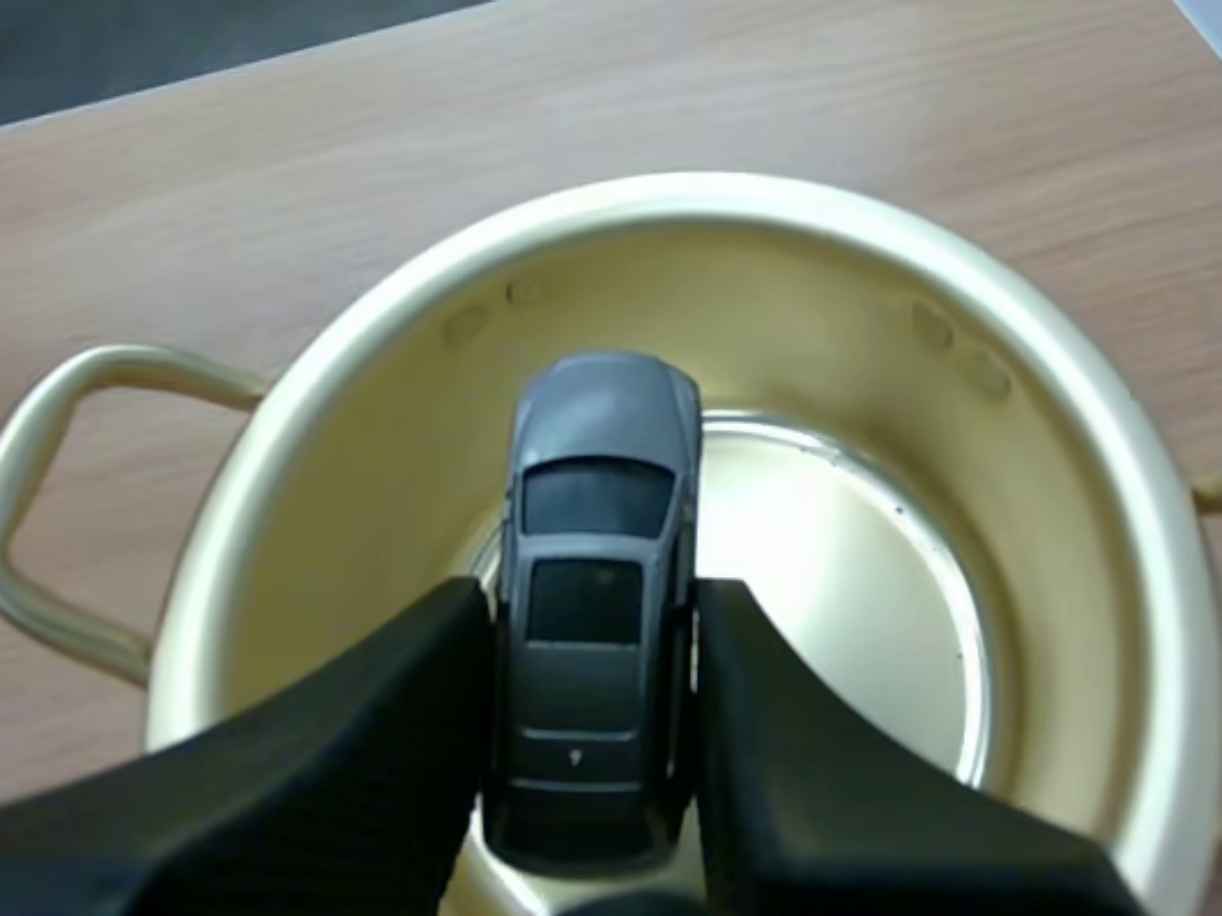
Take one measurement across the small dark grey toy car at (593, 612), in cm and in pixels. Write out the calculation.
Real size ≈ 2.3 cm
Edges: (498, 610), (691, 616)
Size in the image = sqrt((691 - 498)^2 + (616 - 610)^2) = 193 px
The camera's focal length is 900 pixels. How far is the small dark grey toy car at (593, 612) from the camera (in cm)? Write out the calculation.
Depth = focal length * real size / size in the image = 900 * 2.3 / 193 = 10.7 cm
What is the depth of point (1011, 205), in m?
0.255
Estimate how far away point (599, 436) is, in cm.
11.2
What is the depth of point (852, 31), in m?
0.301
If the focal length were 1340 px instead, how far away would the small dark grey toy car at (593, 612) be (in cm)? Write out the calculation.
Depth = focal length * real size / size in the image = 1340 * 2.3 / 193 = 16.0 cm
